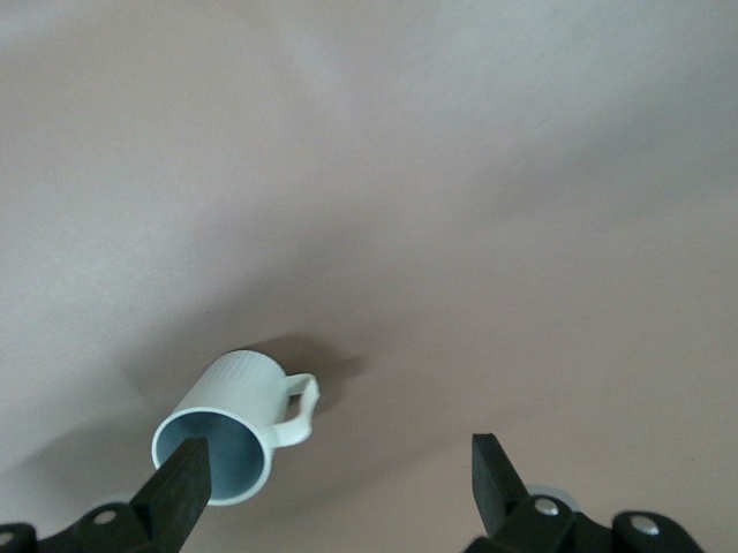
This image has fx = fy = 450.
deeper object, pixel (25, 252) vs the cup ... Pixel (25, 252).
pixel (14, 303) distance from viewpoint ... 38.0 centimetres.
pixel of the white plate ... Not visible.
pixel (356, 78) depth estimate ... 32.9 centimetres.
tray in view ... No.
